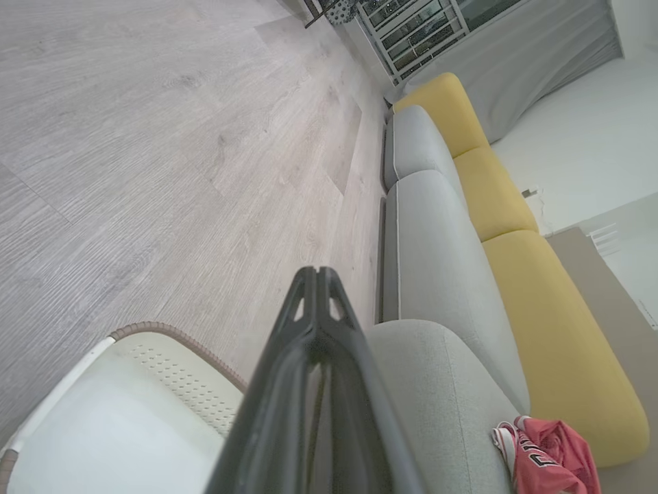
### what depth is point (562,294) at
(A) 619.3 cm
(B) 150.6 cm
(C) 305.4 cm
(B)

### Find the depth of point (602,374).
(A) 242.3 cm
(B) 119.5 cm
(C) 29.0 cm
(D) 58.9 cm
(B)

### Tell me if point (399,132) is beyond 97 cm from the camera.
(A) No
(B) Yes
(B)

### Tell me which of point (408,18) and point (515,472) sits nearer to the lens.
(A) point (515,472)
(B) point (408,18)
(A)

### Depth comparison between point (269,154) and point (192,236): which is farther?
(A) point (269,154)
(B) point (192,236)
(A)

### Using depth, how far is point (408,18) from point (269,154)?
(A) 322.5 cm
(B) 1445.1 cm
(C) 682.7 cm
(D) 3058.9 cm
(A)

